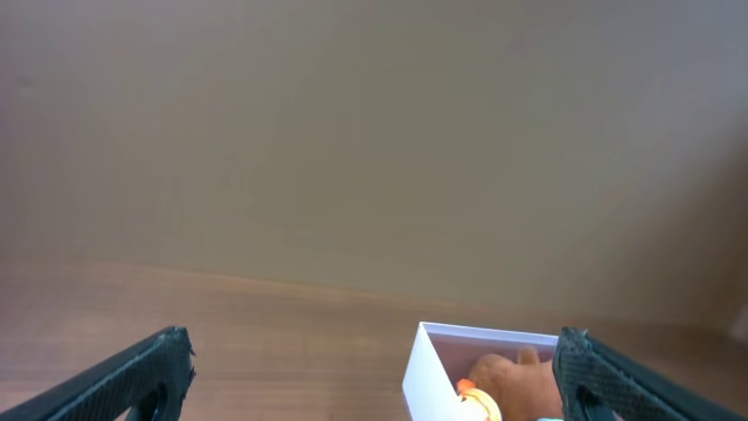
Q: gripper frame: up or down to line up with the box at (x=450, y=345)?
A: Down
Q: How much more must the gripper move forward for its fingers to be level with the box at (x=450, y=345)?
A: Approx. 263 mm
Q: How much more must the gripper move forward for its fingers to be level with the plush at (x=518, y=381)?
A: Approx. 211 mm
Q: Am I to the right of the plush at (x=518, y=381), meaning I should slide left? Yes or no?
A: No
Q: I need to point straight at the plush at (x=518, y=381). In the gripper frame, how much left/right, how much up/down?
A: Right by 153 mm / down by 268 mm
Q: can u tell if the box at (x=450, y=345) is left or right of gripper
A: Right
